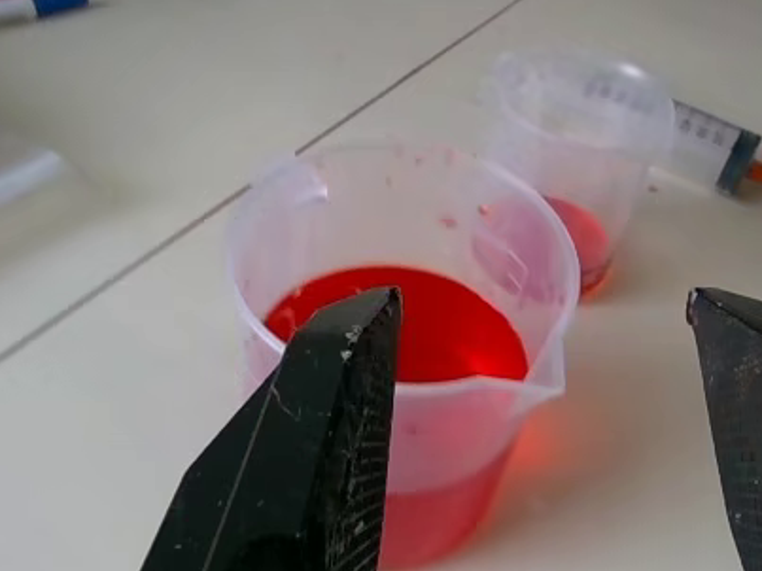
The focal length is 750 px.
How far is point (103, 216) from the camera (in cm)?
32.5
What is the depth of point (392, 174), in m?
0.238
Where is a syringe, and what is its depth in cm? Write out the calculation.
Position in the image: (713, 150)
Endpoints: (719, 192), (744, 129)
Size in the image = √((744 - 719)² + (192 - 129)²) = 68 px
Physical size ≈ 3.6 cm
Distance from the camera = focal length × physical size / size in the image = 750 × 3.6 / 68 = 39.7 cm
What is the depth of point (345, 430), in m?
0.071
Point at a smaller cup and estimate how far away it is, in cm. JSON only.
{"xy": [583, 125], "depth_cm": 33.7}
